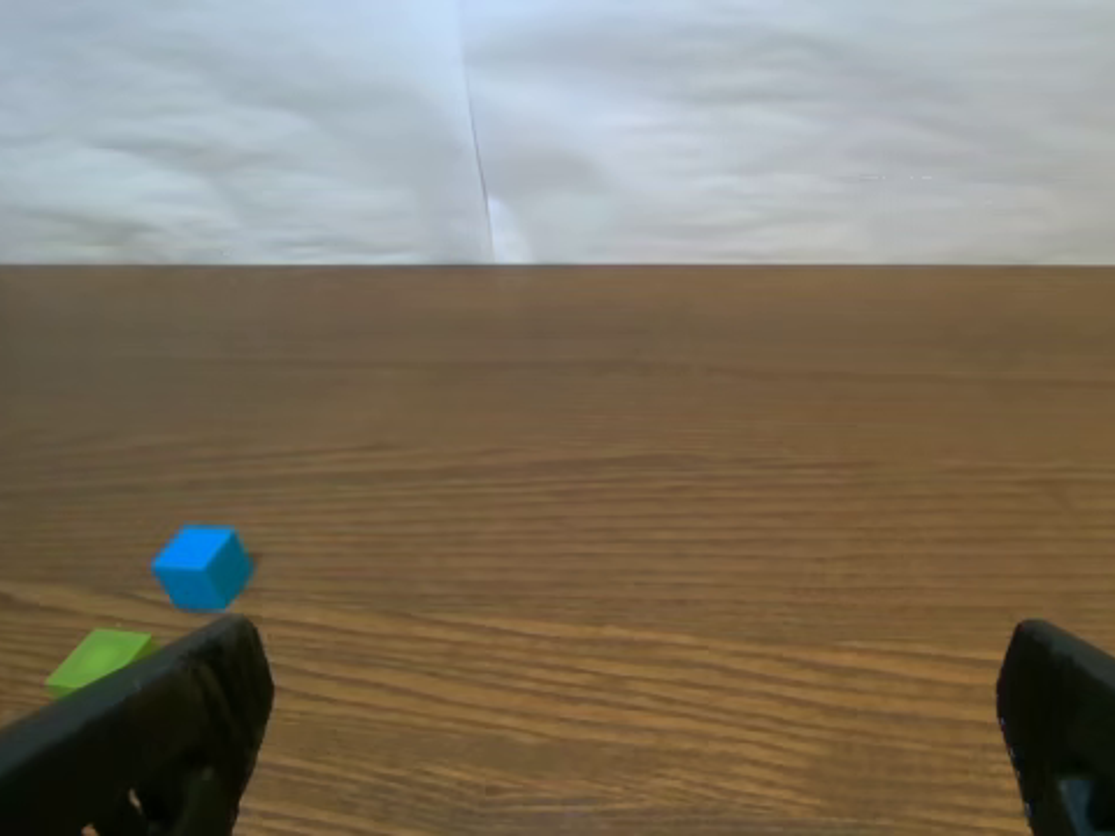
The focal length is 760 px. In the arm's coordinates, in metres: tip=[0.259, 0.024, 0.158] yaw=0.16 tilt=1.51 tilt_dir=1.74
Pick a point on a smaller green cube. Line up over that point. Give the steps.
Smaller green cube: pixel (110, 649)
Where the gripper would land: below the picture
Error right in the picture ≈ -0.210 m
Error up in the picture ≈ 0.127 m
Picture right, in the arm's axes = (cos(yaw), sin(yaw)) = (cos(0.16), sin(0.16)) = (0.987, 0.159)
Picture up, in the arm's axes = (-sin(yaw), cos(yaw)) = (-0.159, 0.987)
Move = error right × picture right + error up × picture up = -0.210 × (0.987, 0.159) + 0.127 × (-0.159, 0.987) = (-0.227, 0.092) m
New position = tip + move = (0.259, 0.024) + (-0.227, 0.092) = (0.032, 0.116) m
Length of the move = √((-0.227)² + 0.092²) = 0.245 m
Already lined up (within 0.02 m)? 0.245 ≥ 0.02, so no
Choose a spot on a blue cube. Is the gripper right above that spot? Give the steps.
Blue cube: pixel (203, 567)
Where the gripper would land: below the picture
Error right in the picture ≈ -0.200 m
Error up in the picture ≈ 0.175 m
Picture right, in the arm's axes = (cos(yaw), sin(yaw)) = (cos(0.16), sin(0.16)) = (0.987, 0.159)
Picture up, in the arm's axes = (-sin(yaw), cos(yaw)) = (-0.159, 0.987)
Move = error right × picture right + error up × picture up = -0.200 × (0.987, 0.159) + 0.175 × (-0.159, 0.987) = (-0.225, 0.141) m
New position = tip + move = (0.259, 0.024) + (-0.225, 0.141) = (0.034, 0.165) m
Length of the move = √((-0.225)² + 0.141²) = 0.266 m
Lined up (within 0.02 m)? 0.266 ≥ 0.02, so no
